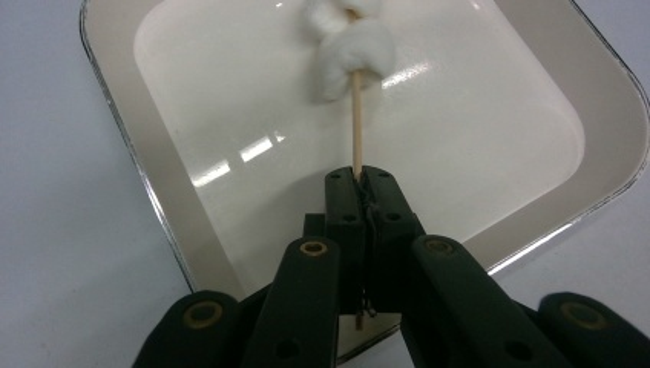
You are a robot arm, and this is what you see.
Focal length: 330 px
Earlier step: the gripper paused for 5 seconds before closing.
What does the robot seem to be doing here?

Holding a stick with its gripper

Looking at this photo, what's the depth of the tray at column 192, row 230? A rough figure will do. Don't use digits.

Eleven centimetres.

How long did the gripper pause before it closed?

5 seconds

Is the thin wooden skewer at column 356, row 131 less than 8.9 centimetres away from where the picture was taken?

No.

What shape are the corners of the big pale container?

Rounded

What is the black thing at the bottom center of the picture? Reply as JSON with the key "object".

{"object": "robot gripper"}

